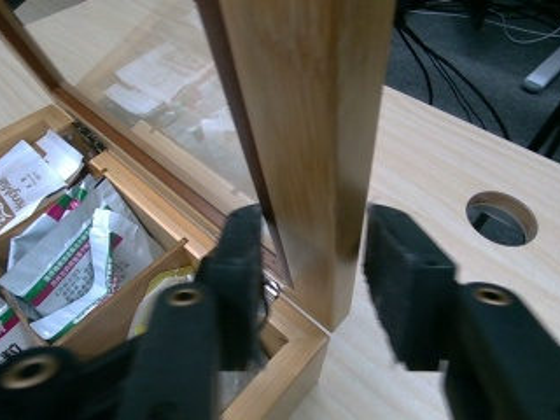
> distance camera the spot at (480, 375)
2.2 in
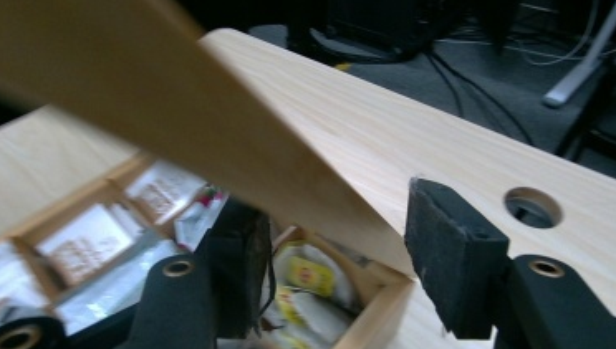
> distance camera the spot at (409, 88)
62.6 in
